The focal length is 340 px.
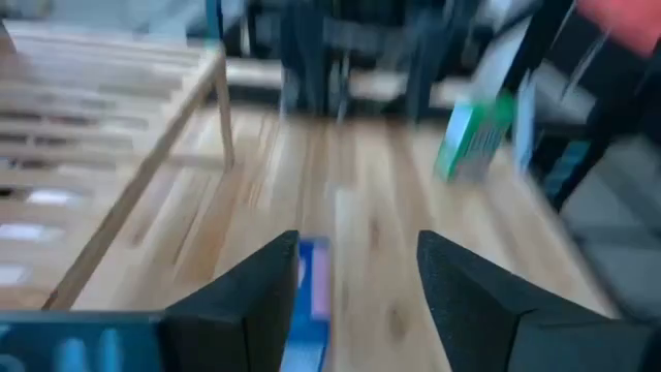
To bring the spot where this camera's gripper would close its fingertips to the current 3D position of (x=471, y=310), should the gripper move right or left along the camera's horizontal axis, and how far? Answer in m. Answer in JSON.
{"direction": "right", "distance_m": 0.021}

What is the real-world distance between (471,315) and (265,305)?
45 mm

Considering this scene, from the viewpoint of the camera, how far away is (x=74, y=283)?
16.7cm

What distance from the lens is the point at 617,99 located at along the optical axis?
0.634m

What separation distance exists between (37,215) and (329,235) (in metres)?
0.282

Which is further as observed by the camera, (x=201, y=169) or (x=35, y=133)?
(x=201, y=169)

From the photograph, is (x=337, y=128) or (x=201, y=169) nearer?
(x=201, y=169)

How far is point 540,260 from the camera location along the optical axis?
0.414m

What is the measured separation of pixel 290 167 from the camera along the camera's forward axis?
50.3cm

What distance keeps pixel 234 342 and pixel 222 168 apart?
459 mm

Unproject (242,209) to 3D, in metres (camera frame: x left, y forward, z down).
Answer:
(0.117, 0.431, 0.026)

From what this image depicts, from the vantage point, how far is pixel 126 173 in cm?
21.9

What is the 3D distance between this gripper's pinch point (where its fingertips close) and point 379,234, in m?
0.318

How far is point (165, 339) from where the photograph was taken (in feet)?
0.114

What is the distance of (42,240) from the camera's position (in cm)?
17.3

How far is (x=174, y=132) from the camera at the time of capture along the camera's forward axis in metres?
0.272

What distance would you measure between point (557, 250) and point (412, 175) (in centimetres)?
21.5

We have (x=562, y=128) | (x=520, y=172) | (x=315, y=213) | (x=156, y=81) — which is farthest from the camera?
(x=562, y=128)

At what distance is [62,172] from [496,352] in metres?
0.256

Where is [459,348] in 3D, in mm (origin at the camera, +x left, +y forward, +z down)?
(-30, 80, 38)

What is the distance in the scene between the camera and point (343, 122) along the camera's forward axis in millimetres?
616

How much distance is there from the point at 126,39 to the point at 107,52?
0.039m

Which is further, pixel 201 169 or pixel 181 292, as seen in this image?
pixel 201 169

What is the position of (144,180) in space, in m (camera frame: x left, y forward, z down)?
(0.130, 0.229, -0.006)

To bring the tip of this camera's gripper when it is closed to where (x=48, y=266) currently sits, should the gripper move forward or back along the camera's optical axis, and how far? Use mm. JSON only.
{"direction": "forward", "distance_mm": 53}

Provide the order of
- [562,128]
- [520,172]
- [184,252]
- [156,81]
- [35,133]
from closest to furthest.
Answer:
[35,133] < [156,81] < [184,252] < [520,172] < [562,128]

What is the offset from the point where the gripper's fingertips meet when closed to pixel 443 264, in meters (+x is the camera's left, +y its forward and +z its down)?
(-0.018, -0.023, 0.000)
